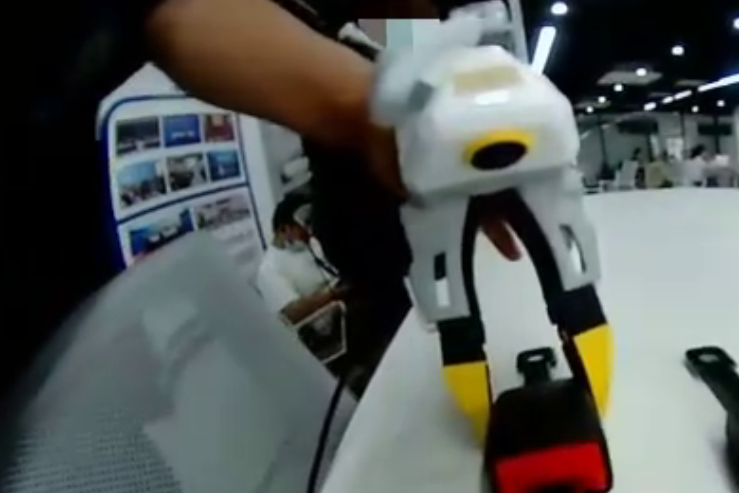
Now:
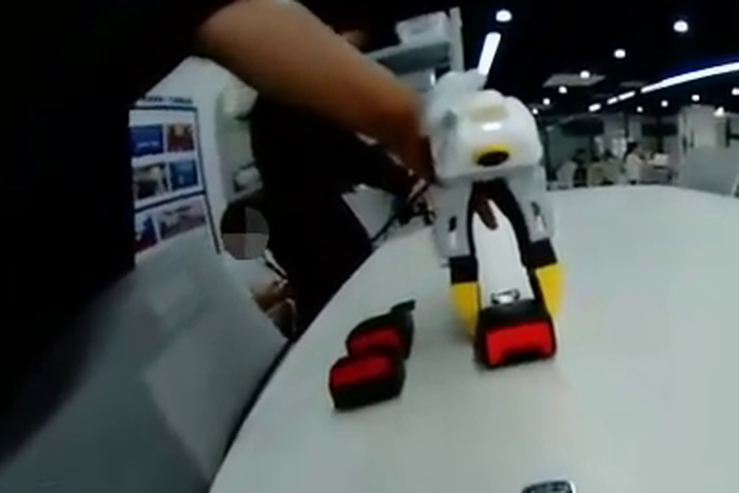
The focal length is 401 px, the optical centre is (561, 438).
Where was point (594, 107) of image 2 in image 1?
[649, 105]
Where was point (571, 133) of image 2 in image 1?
[626, 132]
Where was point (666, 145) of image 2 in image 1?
[722, 145]
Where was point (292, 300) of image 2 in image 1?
[343, 303]
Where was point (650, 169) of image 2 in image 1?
[713, 171]
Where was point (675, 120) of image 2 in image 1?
[731, 120]
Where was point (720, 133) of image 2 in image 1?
out of view
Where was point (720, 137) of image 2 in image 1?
out of view
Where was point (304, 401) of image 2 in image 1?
out of view
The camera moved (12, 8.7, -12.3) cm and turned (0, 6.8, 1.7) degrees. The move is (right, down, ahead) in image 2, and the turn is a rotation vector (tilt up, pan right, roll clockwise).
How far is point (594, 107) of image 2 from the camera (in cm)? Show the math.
In image 1: (649, 105)
Lens distortion: too large to triangulate
Estimated depth ≈ 448.9 cm
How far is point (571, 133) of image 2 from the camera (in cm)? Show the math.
In image 1: (626, 132)
Lens distortion: too large to triangulate
Estimated depth ≈ 477.1 cm
